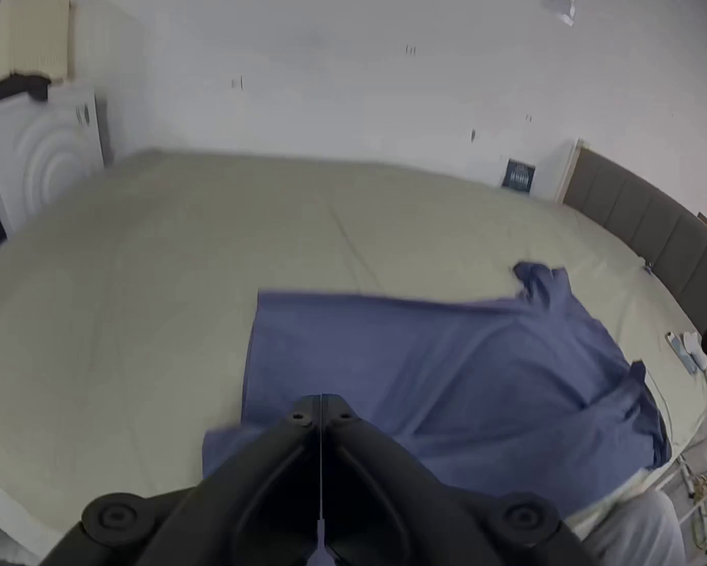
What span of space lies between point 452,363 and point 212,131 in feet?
3.778

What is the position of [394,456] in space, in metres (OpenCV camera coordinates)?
(0.012, 0.048, 0.071)

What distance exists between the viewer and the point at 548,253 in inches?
28.47

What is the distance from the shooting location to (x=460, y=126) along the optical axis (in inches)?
41.13

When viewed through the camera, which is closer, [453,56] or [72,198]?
[72,198]

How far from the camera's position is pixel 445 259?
0.611 metres

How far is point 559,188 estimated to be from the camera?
3.983ft

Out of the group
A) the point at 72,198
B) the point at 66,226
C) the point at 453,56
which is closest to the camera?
the point at 66,226

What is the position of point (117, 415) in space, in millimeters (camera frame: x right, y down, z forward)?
(-254, 152, 227)

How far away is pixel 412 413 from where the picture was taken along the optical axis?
0.304 m

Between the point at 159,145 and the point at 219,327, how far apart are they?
42.02 inches

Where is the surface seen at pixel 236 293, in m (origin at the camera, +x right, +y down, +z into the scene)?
(-0.184, 0.018, 0.434)

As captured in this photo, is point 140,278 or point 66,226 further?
point 66,226

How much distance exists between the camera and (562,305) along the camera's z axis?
50.8 centimetres

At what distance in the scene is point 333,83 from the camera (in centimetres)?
91.7

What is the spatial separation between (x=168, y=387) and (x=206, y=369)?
0.167 ft

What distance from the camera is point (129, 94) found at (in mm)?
793

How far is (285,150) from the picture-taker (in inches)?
41.15

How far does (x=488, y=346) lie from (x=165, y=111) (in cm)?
132.5

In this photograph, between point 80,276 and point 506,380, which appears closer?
point 506,380

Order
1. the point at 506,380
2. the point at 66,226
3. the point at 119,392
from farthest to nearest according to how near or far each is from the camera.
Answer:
the point at 66,226
the point at 506,380
the point at 119,392

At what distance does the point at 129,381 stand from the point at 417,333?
38.2cm

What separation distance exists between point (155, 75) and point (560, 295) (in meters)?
1.510
